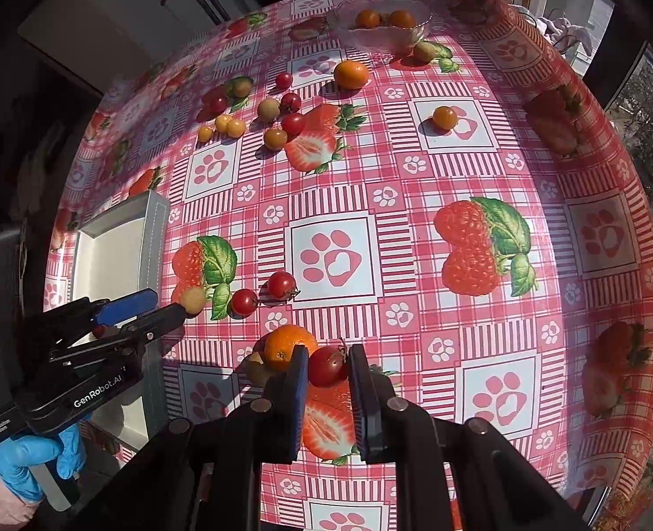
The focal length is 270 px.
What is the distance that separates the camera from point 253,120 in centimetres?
27.1

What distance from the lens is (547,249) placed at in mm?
171

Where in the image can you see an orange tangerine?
(288, 345)

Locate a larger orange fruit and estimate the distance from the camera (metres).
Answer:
(352, 74), 0.221 metres

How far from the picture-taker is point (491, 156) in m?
0.198

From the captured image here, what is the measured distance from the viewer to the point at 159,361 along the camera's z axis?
233 millimetres

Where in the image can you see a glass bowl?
(384, 34)

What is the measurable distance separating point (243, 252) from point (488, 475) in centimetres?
23.5

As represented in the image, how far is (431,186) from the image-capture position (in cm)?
20.7

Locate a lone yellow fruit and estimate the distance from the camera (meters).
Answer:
[444, 117], 0.199 meters

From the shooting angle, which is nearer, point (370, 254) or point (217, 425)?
point (217, 425)

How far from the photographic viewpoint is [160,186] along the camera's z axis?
0.954 feet

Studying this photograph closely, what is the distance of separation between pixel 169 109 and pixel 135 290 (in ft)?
0.964

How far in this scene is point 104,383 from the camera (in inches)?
3.68

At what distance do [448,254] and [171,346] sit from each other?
0.906 feet

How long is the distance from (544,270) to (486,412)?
0.124 m

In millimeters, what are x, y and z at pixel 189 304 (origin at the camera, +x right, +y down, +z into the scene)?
(-122, 33, 218)

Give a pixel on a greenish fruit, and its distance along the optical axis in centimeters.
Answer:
(258, 369), 18.8 centimeters

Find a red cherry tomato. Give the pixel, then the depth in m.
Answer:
(328, 365), 0.109 m

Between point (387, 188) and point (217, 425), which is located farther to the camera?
point (387, 188)

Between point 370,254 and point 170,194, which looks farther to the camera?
point 170,194

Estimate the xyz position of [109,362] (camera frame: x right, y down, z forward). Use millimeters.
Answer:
(-115, 49, 102)

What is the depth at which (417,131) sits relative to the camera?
0.220 meters
